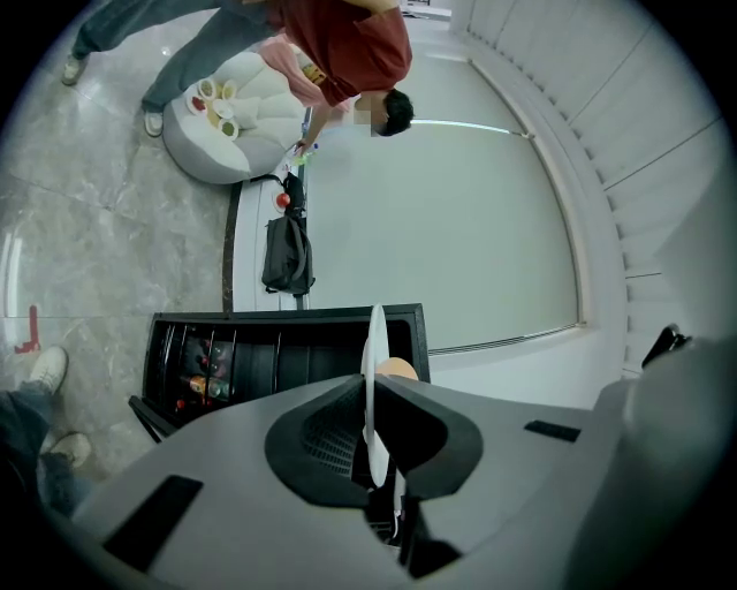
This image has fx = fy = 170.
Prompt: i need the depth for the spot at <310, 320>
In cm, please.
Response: 37.7 cm

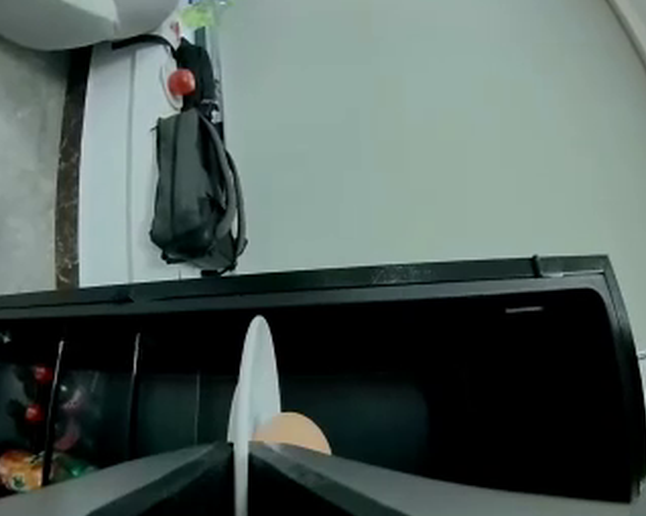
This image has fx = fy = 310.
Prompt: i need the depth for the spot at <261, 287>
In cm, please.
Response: 26.5 cm

